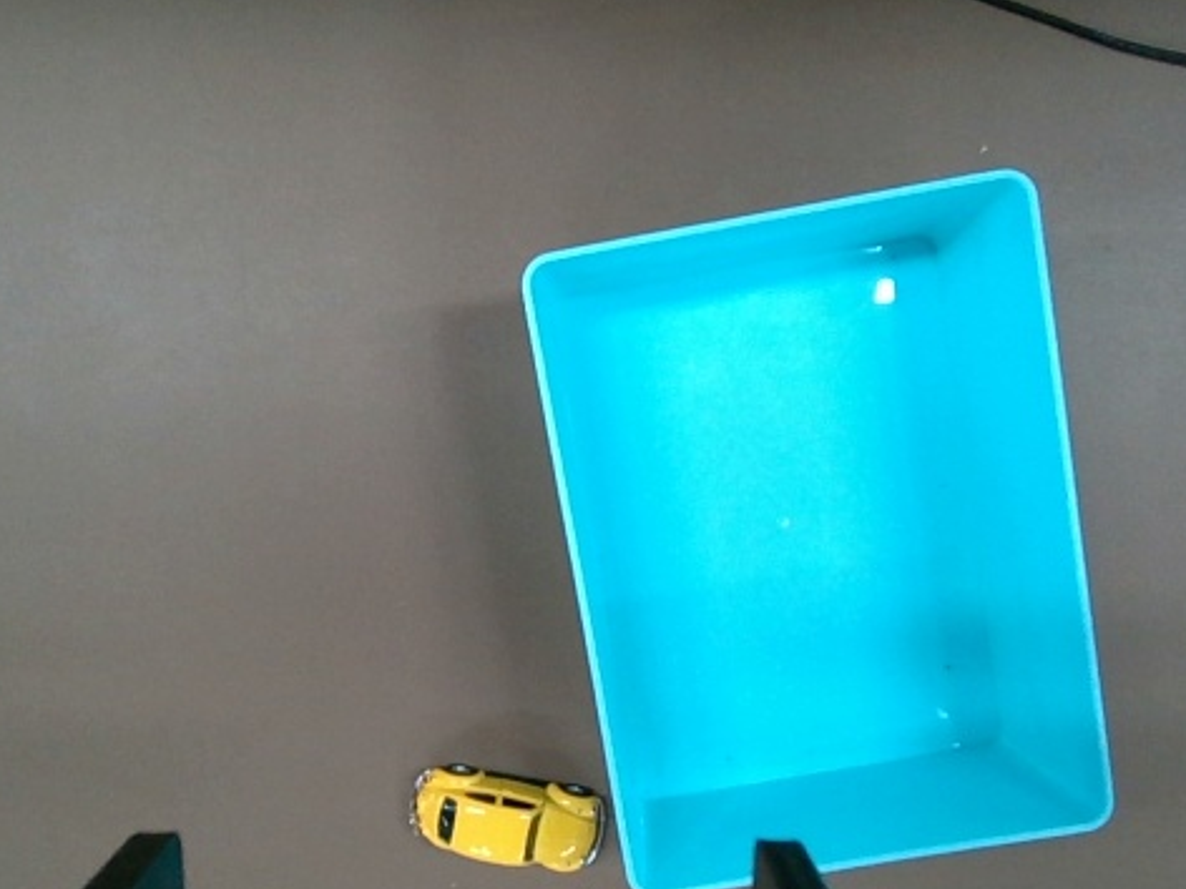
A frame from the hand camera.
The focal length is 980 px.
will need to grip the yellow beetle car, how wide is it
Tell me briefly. 4.7 cm or so.
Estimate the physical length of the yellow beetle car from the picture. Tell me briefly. Looks like 11.1 cm.
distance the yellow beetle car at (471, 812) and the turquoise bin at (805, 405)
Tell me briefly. Roughly 29.9 cm in a straight line.
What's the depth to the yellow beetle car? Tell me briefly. Somewhere near 55.2 cm.
